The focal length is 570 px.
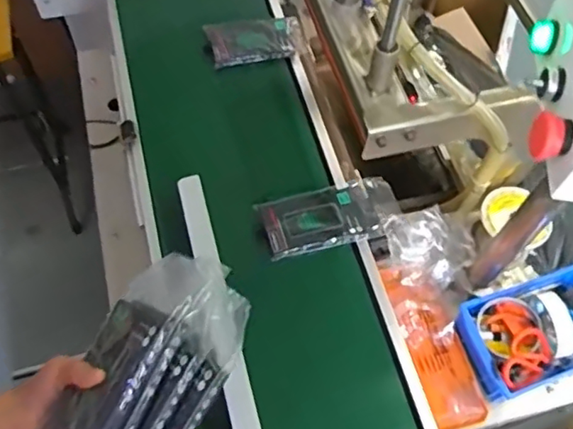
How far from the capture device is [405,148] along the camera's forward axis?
26.44 inches

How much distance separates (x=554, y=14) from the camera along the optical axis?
50.2 cm

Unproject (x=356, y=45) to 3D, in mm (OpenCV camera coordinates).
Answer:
(86, -208, 700)

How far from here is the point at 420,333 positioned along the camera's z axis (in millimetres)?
807

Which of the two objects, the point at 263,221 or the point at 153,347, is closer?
the point at 153,347

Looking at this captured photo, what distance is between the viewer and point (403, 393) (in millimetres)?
689

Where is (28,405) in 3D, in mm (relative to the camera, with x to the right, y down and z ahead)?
(-220, 163, 482)

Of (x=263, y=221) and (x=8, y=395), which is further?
(x=263, y=221)

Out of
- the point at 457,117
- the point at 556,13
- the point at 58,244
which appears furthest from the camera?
the point at 58,244

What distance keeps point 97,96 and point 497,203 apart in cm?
69.9

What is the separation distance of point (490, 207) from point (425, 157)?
36.4cm

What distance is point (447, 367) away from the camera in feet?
2.576

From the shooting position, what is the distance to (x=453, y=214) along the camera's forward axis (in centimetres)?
87.7

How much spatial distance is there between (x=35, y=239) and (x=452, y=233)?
1107mm

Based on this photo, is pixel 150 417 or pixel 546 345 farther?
pixel 546 345

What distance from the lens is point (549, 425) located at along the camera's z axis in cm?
133.9

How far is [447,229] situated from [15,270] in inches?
45.09

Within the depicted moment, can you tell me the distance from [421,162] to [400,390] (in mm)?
596

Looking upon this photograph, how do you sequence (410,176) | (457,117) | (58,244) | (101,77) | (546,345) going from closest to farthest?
(457,117), (546,345), (101,77), (410,176), (58,244)

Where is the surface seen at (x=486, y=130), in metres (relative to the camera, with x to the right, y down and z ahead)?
(0.240, -0.101, 0.687)

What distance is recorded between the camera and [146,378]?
0.453 metres

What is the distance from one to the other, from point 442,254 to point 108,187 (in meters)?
0.527

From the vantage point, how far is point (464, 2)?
1667 millimetres
